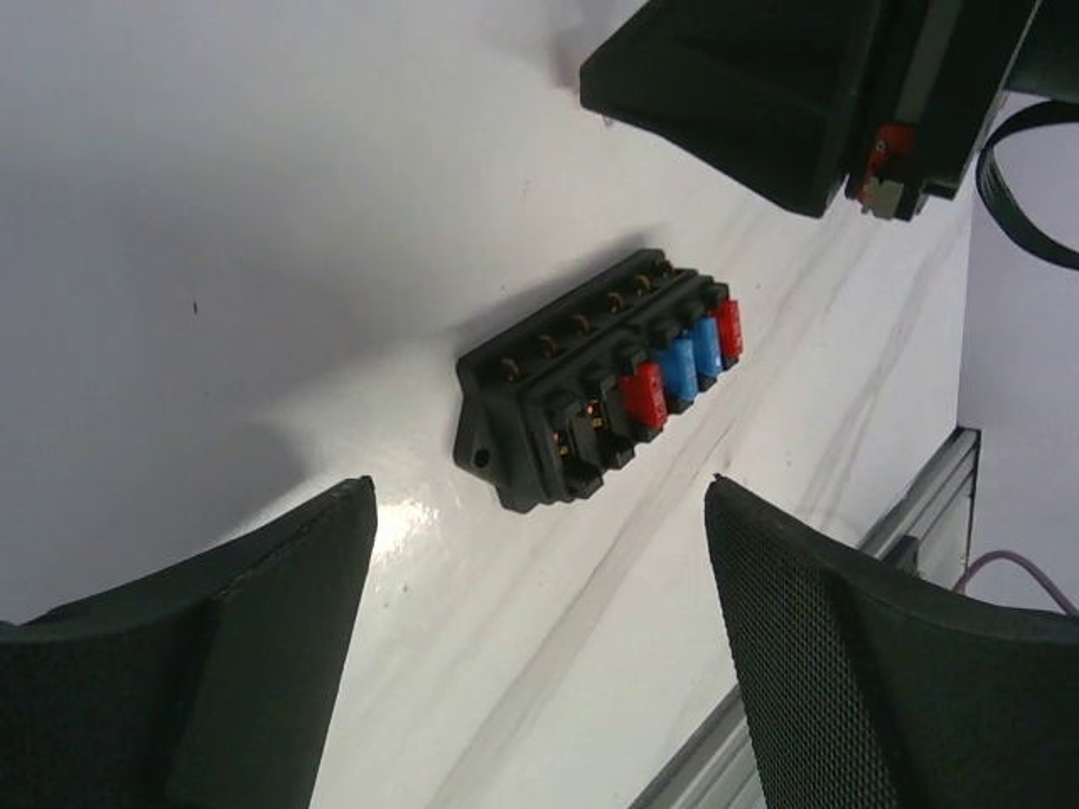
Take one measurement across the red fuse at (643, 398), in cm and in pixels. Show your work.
Real span ~ 1.8 cm
Edges: (638, 367), (649, 427)
Span in the image = sqrt((649 - 638)**2 + (427 - 367)**2) = 61 px
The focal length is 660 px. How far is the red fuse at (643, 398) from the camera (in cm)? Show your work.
Distance = focal length * real span / span in the image = 660 * 1.8 / 61 = 19.5 cm
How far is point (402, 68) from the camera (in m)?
0.159
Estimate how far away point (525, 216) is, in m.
0.194
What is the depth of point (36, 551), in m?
0.121
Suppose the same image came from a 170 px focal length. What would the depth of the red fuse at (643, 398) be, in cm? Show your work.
Distance = focal length * real span / span in the image = 170 * 1.8 / 61 = 5.0 cm
